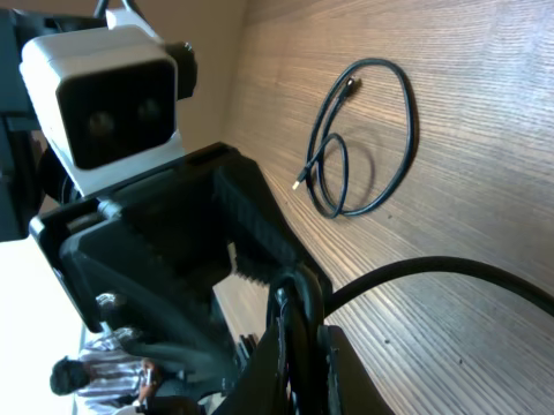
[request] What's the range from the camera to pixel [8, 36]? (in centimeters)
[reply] 19.4 centimetres
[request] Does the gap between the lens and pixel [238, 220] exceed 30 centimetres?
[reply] No
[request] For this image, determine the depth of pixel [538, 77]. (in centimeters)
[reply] 21.2 centimetres
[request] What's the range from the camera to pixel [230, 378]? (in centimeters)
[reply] 12.3 centimetres
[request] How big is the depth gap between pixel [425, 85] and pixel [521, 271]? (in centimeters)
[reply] 8.5 centimetres
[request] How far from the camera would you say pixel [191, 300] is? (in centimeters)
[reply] 13.4 centimetres
